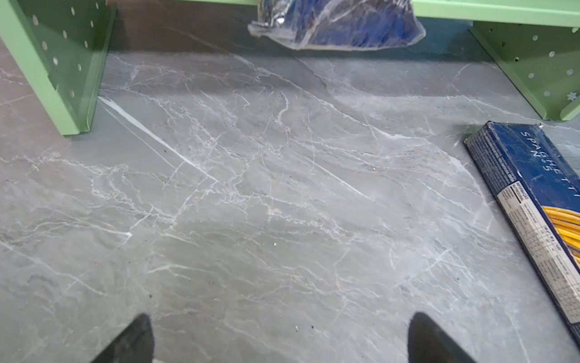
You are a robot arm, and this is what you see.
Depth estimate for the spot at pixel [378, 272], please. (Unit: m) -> 0.229 meters
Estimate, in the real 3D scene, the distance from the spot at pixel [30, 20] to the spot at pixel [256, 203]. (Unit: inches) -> 6.8 inches
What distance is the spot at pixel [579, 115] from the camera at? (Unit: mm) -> 384 millimeters
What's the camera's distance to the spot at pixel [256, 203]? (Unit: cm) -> 23.7 centimeters
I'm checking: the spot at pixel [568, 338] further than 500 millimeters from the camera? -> no
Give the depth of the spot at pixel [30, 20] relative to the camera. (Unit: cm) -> 15.8 centimeters
